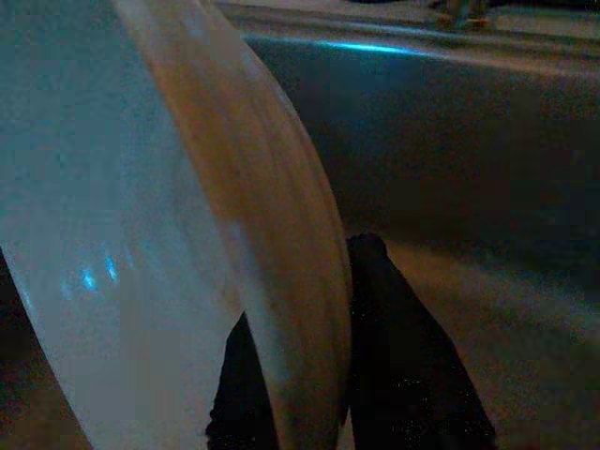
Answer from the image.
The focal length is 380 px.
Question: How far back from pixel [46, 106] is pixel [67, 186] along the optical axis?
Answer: 0.022 m

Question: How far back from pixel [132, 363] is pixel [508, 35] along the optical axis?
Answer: 0.076 m

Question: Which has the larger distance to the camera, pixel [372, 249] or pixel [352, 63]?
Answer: pixel [352, 63]

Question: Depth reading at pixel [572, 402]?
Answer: 0.251 m

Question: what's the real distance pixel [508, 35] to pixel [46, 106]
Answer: 0.253 m

